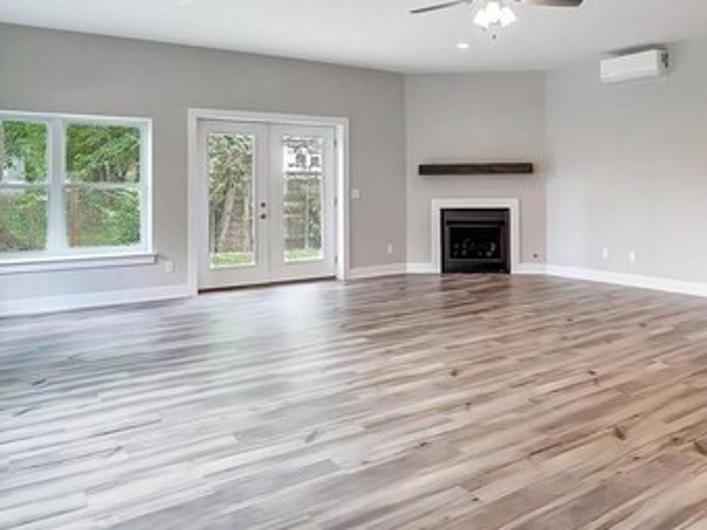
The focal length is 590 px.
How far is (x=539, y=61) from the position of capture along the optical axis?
6899 mm

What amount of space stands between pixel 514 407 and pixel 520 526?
1.11 metres

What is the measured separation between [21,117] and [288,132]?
2704 mm

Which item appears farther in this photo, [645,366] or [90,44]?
[90,44]

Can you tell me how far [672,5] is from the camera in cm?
449

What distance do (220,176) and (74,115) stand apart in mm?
1573

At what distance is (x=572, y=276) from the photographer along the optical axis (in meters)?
7.41

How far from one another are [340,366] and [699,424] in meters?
2.22

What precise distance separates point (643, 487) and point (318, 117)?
5963 mm

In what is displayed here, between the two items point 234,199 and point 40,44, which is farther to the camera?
point 234,199

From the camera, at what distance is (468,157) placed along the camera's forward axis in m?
7.85

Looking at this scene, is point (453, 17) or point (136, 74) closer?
point (453, 17)

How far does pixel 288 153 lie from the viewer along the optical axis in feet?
24.5

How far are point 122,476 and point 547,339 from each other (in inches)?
120

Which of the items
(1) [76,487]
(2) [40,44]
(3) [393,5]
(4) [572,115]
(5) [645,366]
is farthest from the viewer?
(4) [572,115]

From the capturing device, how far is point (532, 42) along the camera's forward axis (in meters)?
5.94

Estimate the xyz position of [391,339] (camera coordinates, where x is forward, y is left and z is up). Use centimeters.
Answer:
(475, -33, -56)

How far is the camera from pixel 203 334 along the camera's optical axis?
5163mm

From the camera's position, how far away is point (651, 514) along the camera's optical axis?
2116mm

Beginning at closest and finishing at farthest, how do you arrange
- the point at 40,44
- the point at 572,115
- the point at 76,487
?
the point at 76,487, the point at 40,44, the point at 572,115

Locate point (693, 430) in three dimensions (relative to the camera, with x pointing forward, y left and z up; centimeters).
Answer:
(275, -167, -81)

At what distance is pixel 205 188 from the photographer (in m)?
7.00

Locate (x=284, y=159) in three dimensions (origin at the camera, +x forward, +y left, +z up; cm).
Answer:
(744, 81, 135)
